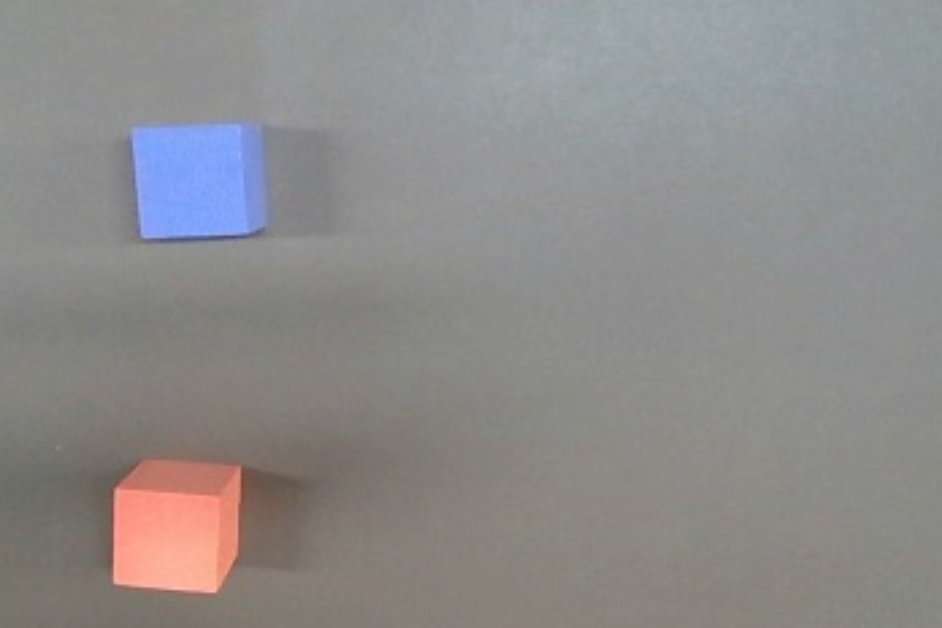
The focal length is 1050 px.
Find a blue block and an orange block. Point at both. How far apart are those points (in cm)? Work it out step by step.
Blue block: at (196, 174), depth ≈ 56.6 cm
Orange block: at (177, 507), depth ≈ 60.4 cm
Gap across the image ≈ 18.7 cm
Depth gap = 60.4 − 56.6 = 3.8 cm
Distance = √(gap across the image² + depth gap²) = √(18.7² + 3.8²) = 19.1 cm
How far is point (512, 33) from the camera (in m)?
0.601
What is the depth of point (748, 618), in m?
0.667
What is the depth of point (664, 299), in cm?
62.8
